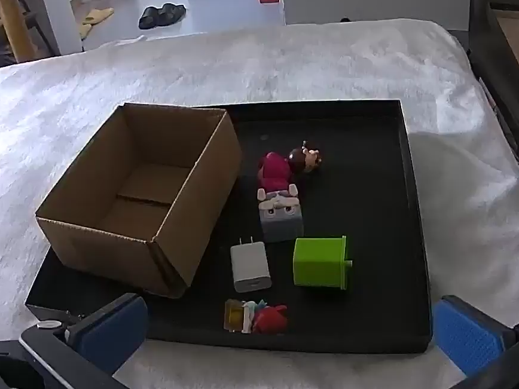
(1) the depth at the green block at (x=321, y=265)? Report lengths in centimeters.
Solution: 38 cm.
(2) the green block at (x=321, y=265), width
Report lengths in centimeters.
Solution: 5 cm.
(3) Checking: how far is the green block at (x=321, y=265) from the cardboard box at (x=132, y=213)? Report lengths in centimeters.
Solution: 24 cm.
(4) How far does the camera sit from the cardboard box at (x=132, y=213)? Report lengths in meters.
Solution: 0.49 m.
